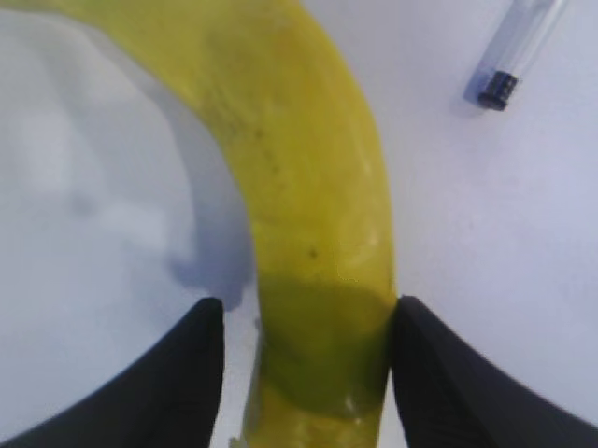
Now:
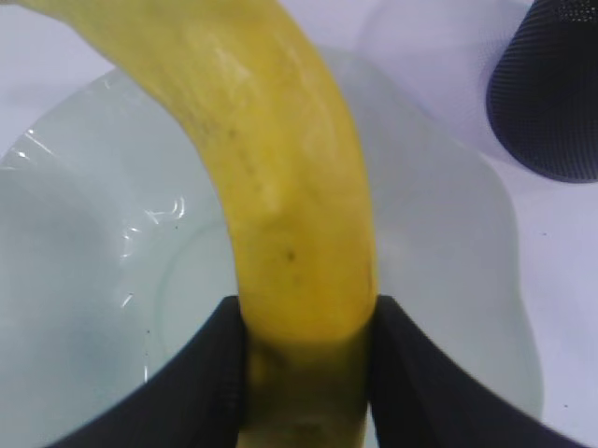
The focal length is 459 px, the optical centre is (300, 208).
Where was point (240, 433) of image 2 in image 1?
on the gripper
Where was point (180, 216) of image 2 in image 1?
out of view
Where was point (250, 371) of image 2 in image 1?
on the gripper
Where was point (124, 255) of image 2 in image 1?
out of view
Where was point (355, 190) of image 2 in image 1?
moved
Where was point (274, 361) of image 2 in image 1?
moved
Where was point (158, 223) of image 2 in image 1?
out of view
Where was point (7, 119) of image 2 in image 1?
out of view
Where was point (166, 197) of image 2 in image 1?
out of view
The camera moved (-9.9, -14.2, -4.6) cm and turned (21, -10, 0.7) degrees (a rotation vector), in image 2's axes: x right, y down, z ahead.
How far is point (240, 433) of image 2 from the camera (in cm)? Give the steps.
Same point in image 1: it moves with the camera, so can't triangulate
Depth by eye ~ 10.4 cm
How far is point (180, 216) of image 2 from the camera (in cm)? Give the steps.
Same point in image 1: out of view, so can't triangulate
Depth by eye ~ 22.4 cm
